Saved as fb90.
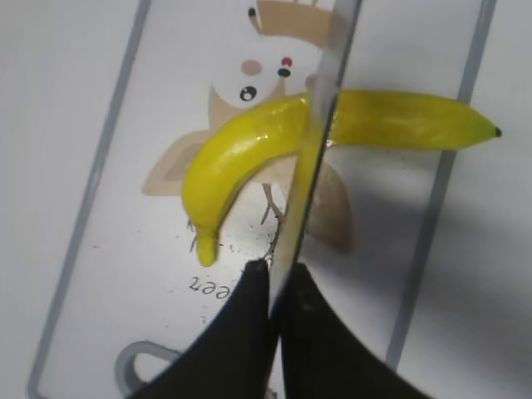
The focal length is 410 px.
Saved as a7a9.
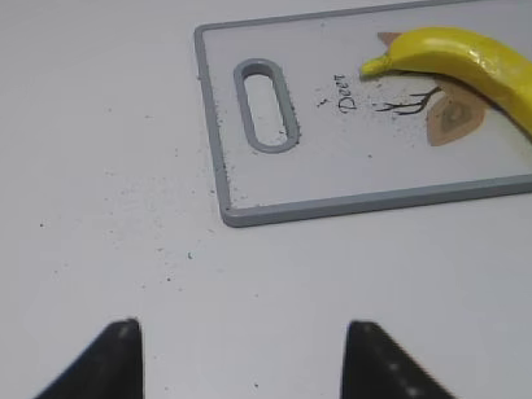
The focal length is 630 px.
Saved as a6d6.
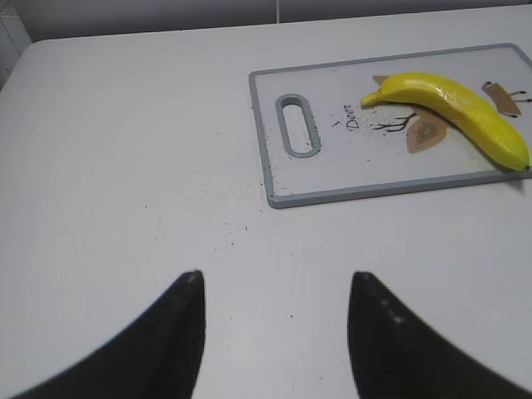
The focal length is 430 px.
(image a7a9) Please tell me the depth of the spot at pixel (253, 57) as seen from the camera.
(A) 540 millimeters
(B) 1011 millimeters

A

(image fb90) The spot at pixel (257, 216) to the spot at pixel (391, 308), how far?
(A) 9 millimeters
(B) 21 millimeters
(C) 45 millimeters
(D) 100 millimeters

D

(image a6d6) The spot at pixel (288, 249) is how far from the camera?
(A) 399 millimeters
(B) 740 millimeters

A

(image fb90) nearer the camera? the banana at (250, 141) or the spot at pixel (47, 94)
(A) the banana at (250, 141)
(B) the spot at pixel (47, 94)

A

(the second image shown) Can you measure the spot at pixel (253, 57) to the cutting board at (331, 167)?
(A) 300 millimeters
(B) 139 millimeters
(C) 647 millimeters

B

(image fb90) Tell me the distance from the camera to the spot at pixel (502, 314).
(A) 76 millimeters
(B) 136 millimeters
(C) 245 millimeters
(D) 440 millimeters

C

